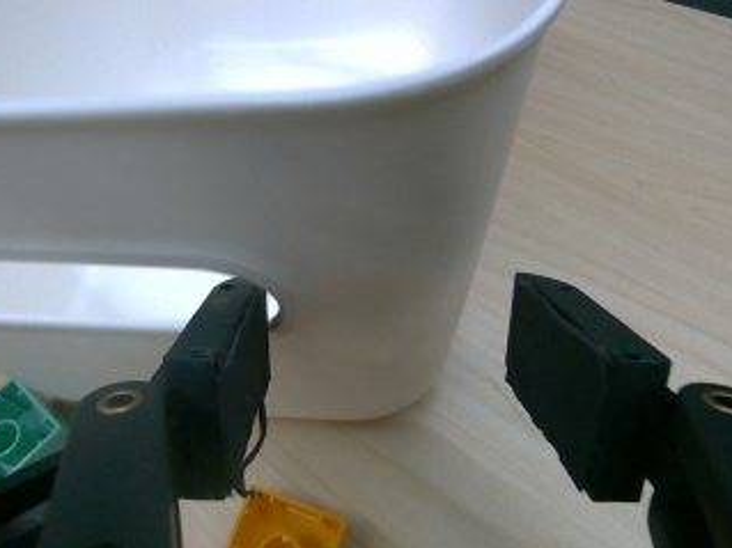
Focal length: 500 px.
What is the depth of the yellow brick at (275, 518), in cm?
15.1
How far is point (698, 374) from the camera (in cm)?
18.7
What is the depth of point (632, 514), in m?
0.162
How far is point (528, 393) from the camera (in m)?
0.091
